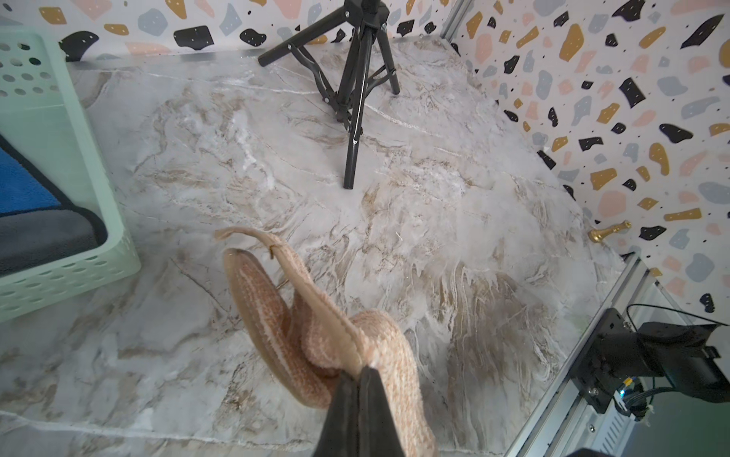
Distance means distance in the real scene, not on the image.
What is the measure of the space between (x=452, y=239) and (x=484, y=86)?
1.669 feet

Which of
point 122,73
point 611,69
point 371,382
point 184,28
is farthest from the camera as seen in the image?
point 611,69

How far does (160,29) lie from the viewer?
386 mm

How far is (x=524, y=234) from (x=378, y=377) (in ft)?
1.729

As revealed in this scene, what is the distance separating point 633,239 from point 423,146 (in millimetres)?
518

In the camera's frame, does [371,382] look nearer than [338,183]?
Yes

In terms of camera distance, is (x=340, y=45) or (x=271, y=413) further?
(x=340, y=45)

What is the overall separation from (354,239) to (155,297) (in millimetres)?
241

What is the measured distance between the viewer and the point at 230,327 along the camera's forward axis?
28.0cm

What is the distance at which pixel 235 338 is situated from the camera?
0.908 ft

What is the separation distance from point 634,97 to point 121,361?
87.8 centimetres

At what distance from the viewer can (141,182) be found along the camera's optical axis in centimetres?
30.9

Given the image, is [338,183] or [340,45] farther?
[340,45]

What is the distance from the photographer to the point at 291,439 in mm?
259

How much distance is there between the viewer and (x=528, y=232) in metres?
0.519

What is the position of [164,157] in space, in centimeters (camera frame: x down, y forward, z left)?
(-8.6, 33.0, 26.0)

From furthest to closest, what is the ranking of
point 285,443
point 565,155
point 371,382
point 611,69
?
point 565,155 > point 611,69 > point 285,443 > point 371,382

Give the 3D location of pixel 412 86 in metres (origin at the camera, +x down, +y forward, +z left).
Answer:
(-0.293, 0.579, -0.106)

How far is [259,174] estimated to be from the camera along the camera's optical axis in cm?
36.6

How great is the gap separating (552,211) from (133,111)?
30.32 inches

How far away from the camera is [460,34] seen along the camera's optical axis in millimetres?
722

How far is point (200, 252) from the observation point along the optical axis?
300mm

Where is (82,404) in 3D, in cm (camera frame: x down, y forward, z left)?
(14.6, 21.7, 25.1)
